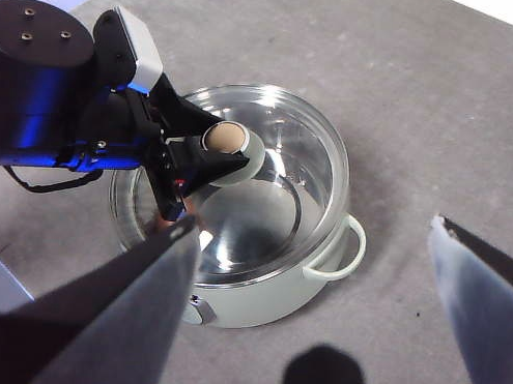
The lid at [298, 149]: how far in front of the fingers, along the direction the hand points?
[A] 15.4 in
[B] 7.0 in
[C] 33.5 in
A
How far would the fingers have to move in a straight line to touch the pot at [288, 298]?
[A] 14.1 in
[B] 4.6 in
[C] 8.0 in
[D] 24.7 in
A
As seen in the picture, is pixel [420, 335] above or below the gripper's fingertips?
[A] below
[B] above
A
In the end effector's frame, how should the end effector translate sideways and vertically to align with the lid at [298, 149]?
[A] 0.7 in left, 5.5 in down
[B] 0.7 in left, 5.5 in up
A
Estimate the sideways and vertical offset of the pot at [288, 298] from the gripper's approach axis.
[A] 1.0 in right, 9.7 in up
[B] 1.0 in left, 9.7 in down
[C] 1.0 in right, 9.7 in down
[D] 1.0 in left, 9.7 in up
B
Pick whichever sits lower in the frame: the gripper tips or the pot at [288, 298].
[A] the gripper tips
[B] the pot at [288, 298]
B
